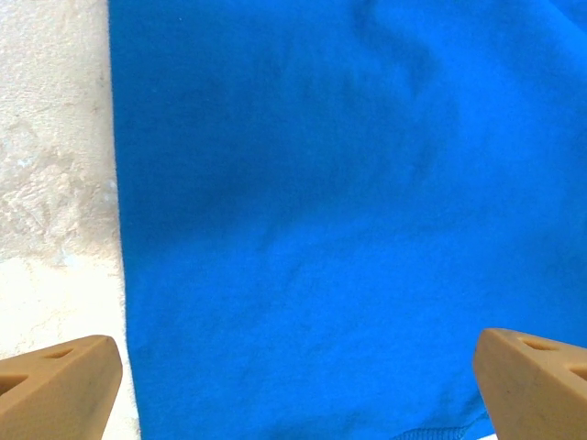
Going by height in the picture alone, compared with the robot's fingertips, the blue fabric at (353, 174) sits higher.
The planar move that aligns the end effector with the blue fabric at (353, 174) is 2.7 centimetres to the right and 1.8 centimetres up.
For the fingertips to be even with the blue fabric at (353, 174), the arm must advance 8.5 centimetres.
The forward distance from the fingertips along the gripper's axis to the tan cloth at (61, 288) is 4.1 centimetres.
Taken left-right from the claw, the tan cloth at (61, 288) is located 9.0 centimetres to the left.
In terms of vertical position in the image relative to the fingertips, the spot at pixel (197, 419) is further down.
